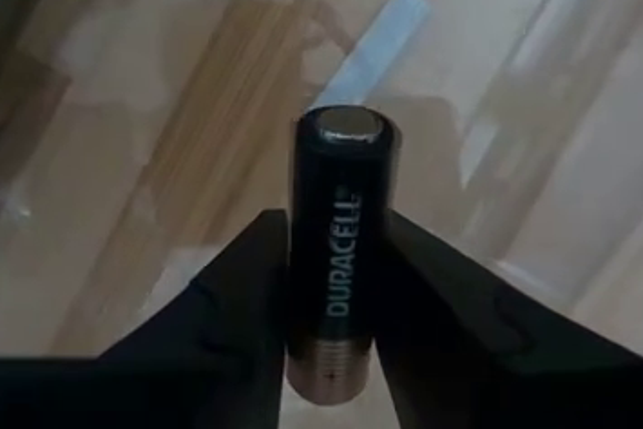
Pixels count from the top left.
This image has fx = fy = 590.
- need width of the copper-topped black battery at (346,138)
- 1.2 cm
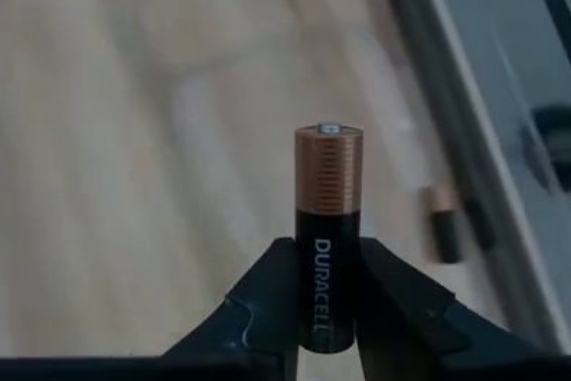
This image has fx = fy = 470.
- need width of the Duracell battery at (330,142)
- 1.3 cm
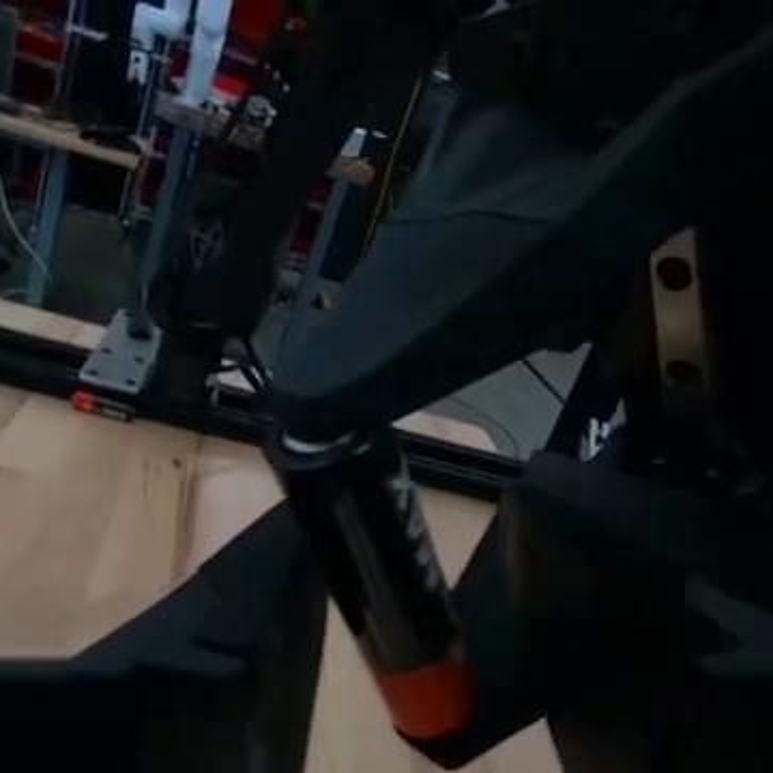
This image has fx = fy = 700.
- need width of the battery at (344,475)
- 1.3 cm
